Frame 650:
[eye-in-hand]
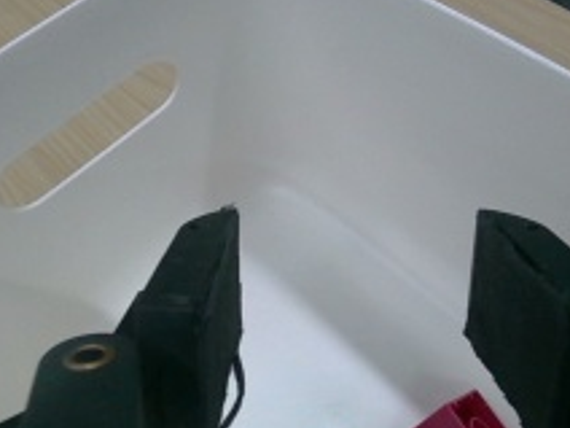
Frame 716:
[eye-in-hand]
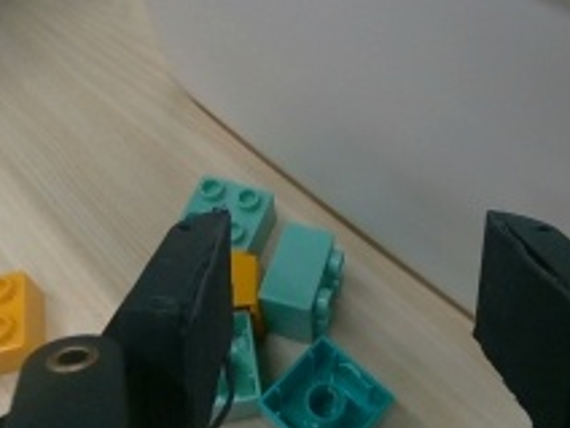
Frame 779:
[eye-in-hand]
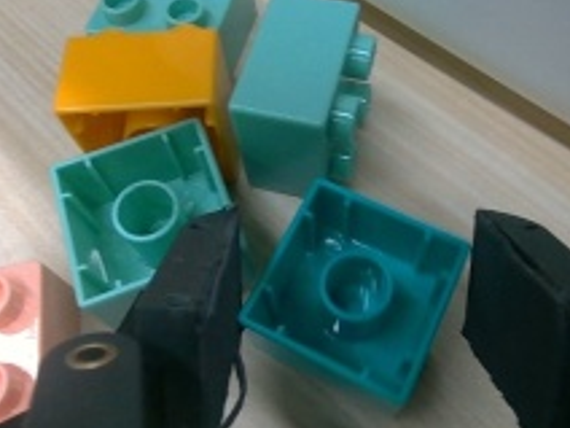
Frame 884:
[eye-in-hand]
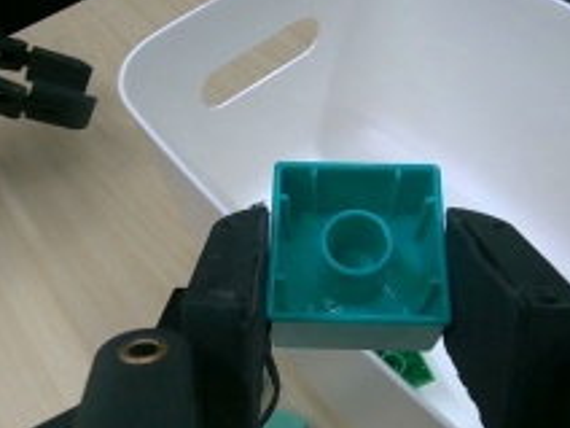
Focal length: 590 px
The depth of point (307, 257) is 0.111 m.
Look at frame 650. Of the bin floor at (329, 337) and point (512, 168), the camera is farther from the bin floor at (329, 337).
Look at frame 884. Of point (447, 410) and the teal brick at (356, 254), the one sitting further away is point (447, 410).
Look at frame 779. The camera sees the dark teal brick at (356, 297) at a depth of 0.100 m.
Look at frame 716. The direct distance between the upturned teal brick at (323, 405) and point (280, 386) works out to 0.018 m.
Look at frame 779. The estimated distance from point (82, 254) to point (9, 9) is 0.102 m.
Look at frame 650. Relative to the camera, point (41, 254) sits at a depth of 0.239 m.
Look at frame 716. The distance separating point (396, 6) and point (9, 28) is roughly 0.278 m.
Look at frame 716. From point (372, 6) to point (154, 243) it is 0.147 m.
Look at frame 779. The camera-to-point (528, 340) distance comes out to 0.077 m.
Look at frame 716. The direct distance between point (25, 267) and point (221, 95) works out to 0.109 m.
